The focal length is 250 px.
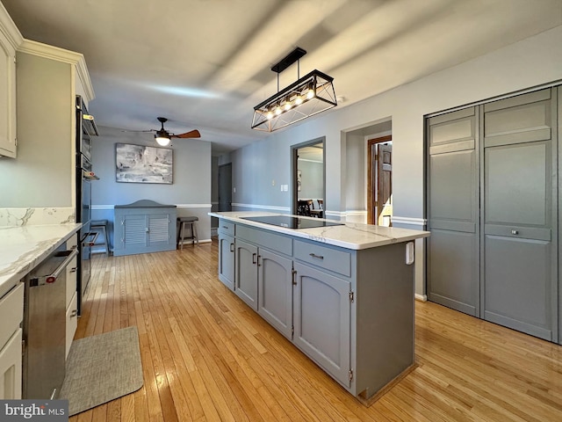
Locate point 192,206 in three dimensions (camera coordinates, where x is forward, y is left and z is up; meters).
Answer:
(5.95, 2.09, 0.11)

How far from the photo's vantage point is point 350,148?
13.2 feet

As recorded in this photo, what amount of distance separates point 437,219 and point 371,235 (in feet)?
5.25

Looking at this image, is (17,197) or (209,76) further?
(209,76)

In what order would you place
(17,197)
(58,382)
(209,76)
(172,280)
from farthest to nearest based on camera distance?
1. (172,280)
2. (209,76)
3. (17,197)
4. (58,382)

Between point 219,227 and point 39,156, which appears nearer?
point 39,156

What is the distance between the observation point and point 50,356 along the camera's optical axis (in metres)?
1.16

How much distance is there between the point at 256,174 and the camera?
19.3ft

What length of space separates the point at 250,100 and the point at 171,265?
2840mm

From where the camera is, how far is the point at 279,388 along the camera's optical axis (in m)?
1.50

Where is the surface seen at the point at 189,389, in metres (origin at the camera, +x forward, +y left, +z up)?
(1.48, 0.54, -1.06)

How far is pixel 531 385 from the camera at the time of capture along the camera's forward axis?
153cm

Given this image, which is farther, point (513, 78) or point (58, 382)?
point (513, 78)

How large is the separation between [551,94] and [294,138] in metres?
3.28

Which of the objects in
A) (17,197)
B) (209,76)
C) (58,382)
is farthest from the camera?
(209,76)

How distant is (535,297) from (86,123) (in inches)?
167

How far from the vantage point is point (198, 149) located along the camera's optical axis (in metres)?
5.95

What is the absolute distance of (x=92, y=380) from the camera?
155 cm

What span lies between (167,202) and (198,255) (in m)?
1.64

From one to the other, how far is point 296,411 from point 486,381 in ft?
4.00

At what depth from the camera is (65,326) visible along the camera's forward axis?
1438 mm

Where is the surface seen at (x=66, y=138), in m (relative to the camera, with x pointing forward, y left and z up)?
(2.06, 1.76, 0.60)

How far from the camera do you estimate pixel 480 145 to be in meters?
2.34
